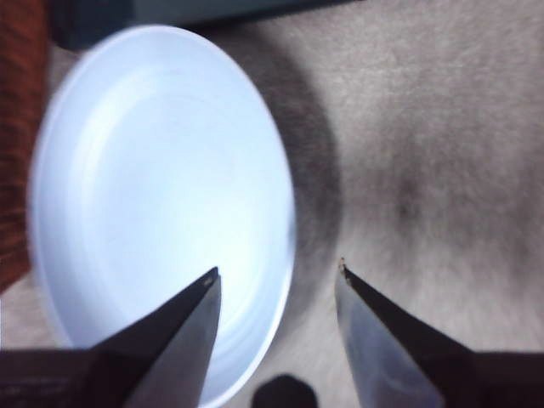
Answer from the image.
The camera depth at point x=138, y=180 is 0.232 m.
Measured from the camera, point x=93, y=25 is 0.248 m away.
The camera depth at point x=127, y=78 is 0.217 m.
